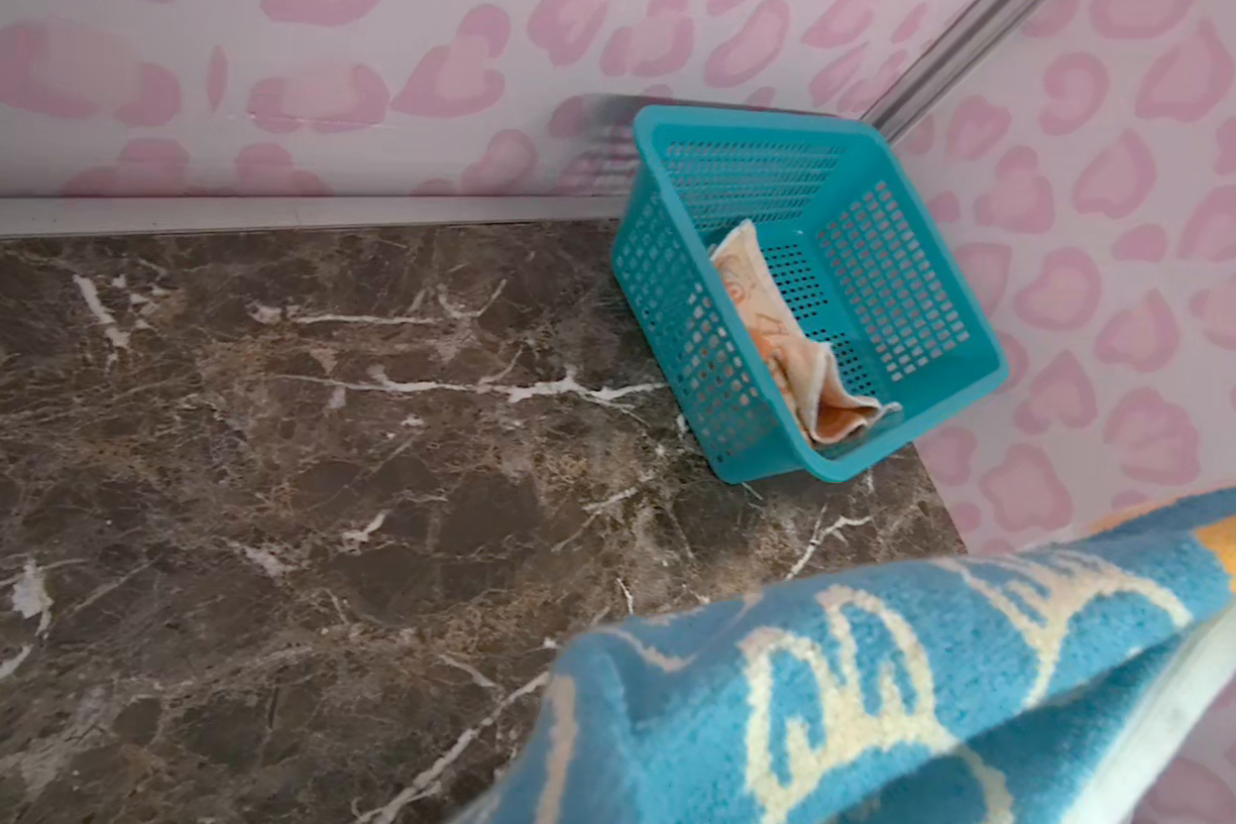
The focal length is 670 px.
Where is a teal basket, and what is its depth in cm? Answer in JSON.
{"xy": [800, 173], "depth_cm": 60.5}
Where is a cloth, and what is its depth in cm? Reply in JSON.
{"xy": [820, 376], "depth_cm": 40.6}
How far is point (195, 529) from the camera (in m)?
0.310
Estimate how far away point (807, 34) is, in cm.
51.6
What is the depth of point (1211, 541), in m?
0.159
